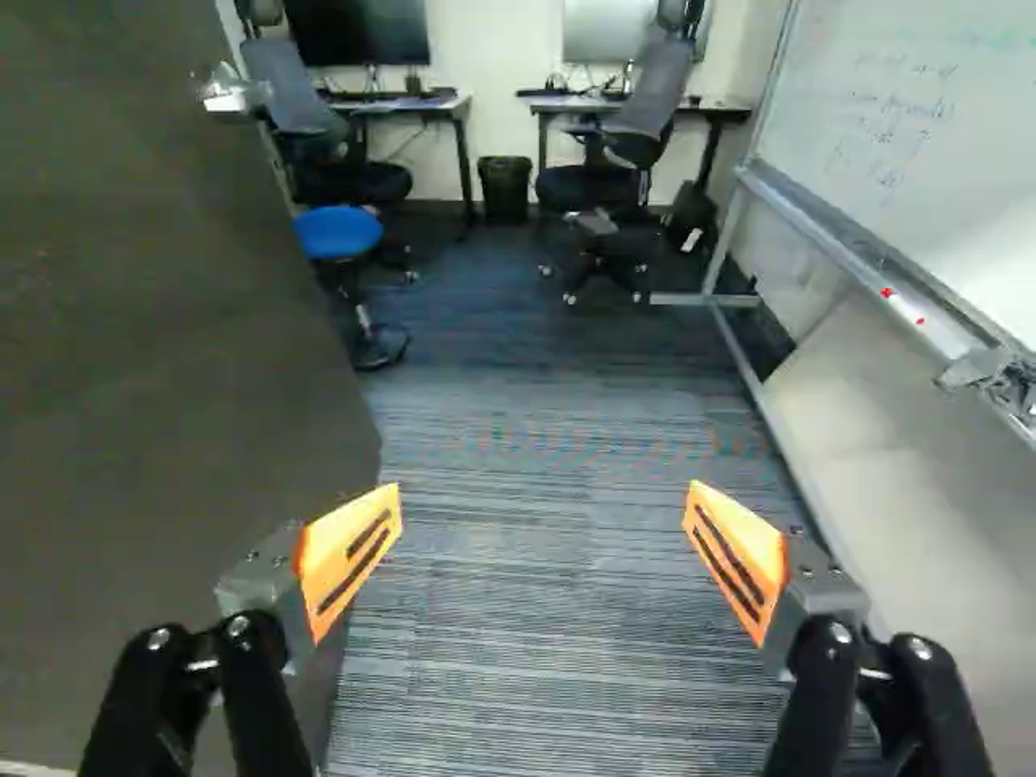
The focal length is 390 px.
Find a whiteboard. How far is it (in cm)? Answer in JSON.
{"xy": [900, 117], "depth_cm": 81.5}
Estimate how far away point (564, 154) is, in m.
2.716
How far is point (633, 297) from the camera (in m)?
2.053
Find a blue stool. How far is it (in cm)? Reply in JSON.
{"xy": [340, 235], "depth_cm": 130.7}
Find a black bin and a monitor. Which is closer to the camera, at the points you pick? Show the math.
Black bin: at (505, 174), depth: about 264.4 cm
Monitor: at (332, 31), depth: about 220.9 cm
Compare the depths: 220.9 < 264.4
Closer: monitor
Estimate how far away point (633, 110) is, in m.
1.755
